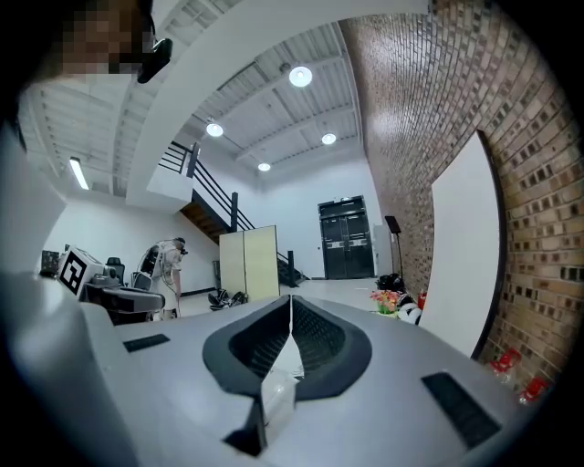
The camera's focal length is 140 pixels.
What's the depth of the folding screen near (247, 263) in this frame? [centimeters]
approximately 306.4 cm
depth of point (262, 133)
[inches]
approximately 193.2 in
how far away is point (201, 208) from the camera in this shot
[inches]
approximately 134.7 in
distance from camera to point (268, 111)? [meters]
approximately 3.950 m
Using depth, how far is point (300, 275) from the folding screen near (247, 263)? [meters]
approximately 3.164 m
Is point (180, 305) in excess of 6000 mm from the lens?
no
